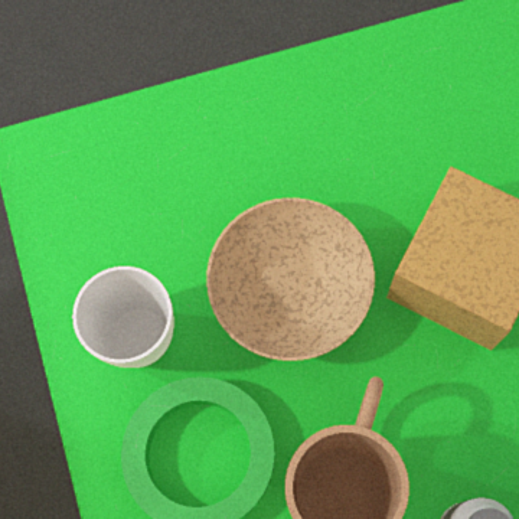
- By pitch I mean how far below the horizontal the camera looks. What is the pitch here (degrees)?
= 75
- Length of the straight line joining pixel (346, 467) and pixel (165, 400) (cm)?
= 14
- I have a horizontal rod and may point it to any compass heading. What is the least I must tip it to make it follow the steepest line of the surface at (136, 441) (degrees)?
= 0
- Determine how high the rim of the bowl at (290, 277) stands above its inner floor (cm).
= 4
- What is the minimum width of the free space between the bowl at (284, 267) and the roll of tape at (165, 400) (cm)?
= 3
